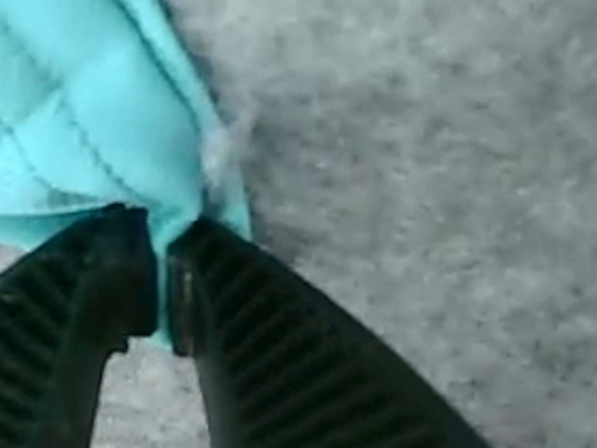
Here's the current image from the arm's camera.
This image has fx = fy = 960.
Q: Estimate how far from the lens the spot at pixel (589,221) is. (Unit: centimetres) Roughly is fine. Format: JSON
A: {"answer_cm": 12}
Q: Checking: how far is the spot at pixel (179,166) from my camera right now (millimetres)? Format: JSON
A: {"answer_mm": 114}
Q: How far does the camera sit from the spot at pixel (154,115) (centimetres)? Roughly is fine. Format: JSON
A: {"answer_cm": 11}
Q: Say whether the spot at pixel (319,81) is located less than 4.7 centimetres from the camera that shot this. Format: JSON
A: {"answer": false}
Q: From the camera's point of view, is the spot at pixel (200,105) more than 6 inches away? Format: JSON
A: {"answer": false}
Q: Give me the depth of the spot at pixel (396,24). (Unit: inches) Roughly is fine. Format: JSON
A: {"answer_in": 4}
